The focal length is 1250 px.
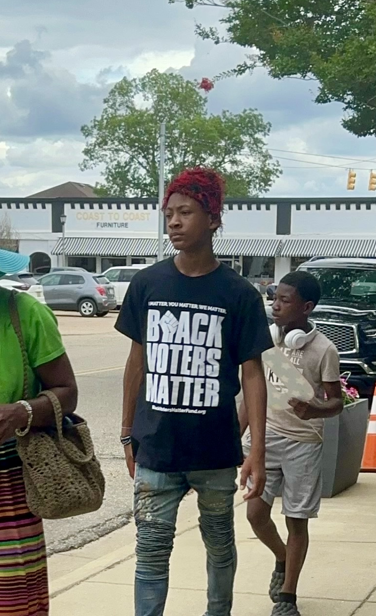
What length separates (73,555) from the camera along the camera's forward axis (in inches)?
307

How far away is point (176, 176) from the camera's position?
4.96 metres

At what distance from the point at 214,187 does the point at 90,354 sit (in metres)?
19.9

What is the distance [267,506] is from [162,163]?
4637 centimetres

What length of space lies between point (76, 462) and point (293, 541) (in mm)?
2017

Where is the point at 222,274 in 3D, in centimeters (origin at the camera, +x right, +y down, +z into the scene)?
(13, -12, 466)

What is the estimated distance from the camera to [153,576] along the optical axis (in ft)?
14.9

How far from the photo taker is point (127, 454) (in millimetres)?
4872

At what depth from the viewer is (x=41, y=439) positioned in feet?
12.5

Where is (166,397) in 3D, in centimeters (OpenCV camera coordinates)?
(-8, 32, 454)

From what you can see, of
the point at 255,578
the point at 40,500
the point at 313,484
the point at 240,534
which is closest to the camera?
the point at 40,500

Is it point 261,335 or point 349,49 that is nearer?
point 261,335

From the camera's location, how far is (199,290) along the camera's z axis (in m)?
4.58

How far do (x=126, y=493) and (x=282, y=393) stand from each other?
15.5ft

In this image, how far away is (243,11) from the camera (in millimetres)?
18745

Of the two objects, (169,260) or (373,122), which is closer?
(169,260)

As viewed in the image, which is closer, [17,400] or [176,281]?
[17,400]

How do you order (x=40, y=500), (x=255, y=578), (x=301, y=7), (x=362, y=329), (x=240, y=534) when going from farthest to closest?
(x=301, y=7) > (x=362, y=329) > (x=240, y=534) > (x=255, y=578) > (x=40, y=500)

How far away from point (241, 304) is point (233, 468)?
1.97 ft

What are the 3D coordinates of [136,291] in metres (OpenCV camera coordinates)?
(-0.19, -0.06, 4.68)

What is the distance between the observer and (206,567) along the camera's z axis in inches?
210

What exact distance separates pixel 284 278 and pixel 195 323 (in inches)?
52.6

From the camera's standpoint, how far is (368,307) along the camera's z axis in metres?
15.1
